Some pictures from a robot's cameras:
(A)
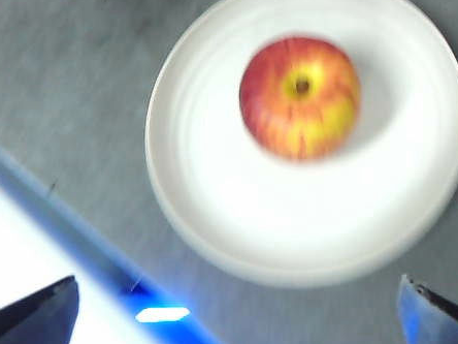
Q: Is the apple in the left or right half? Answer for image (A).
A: right
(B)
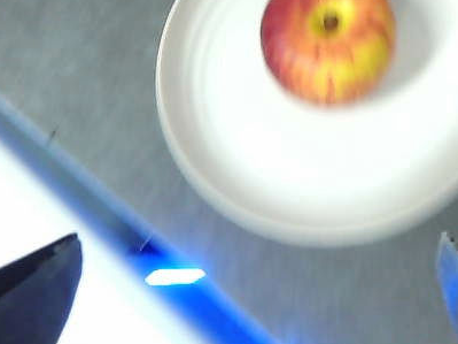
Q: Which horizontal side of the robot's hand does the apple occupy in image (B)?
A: right
